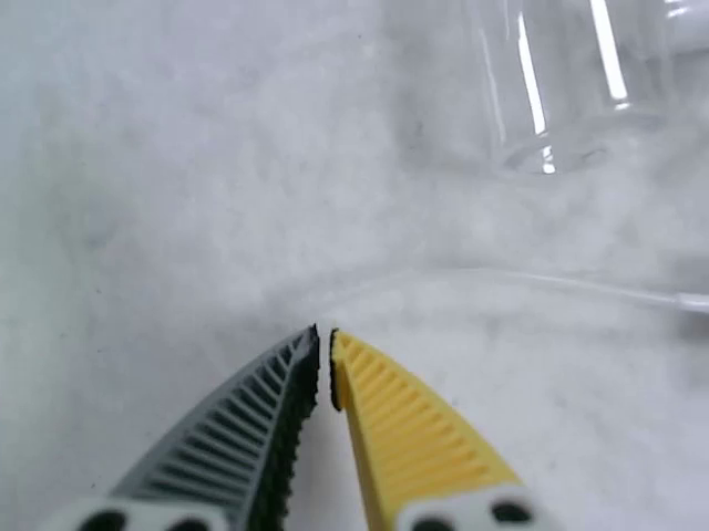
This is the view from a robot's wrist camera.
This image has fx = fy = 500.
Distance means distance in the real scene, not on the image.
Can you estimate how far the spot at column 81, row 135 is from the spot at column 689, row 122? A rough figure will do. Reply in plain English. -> Straight-line distance, the spot at column 689, row 122 to the spot at column 81, row 135: 188 millimeters.
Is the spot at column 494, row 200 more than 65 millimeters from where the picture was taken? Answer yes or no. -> Yes.
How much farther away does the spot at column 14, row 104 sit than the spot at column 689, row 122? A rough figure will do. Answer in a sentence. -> The range offset of the spot at column 14, row 104 beyond the spot at column 689, row 122 is 35 millimeters.
